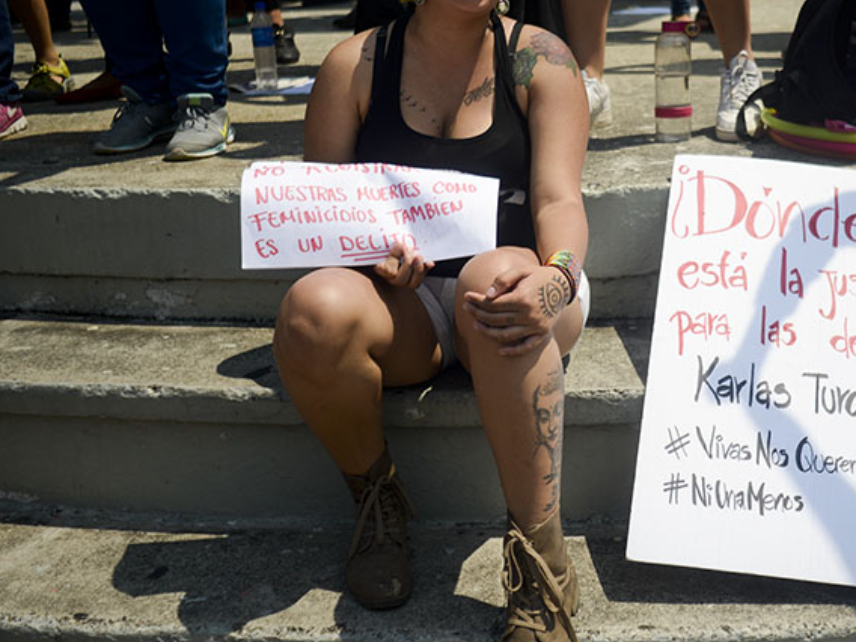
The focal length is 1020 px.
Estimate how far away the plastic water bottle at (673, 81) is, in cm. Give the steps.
Opposite edges: (673, 20), (673, 142)
Physical size ≈ 34.8 cm
Apparent size = 142 - 20 = 122 px
Distance = focal length × physical size / apparent size = 1020 × 34.8 / 122 = 291.0 cm
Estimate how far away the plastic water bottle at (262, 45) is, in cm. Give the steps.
Opposite edges: (261, 9), (266, 91)
Physical size ≈ 33.9 cm
Apparent size = √((266 - 261)² + (91 - 9)²) = 82 px
Distance = focal length × physical size / apparent size = 1020 × 33.9 / 82 = 421.7 cm
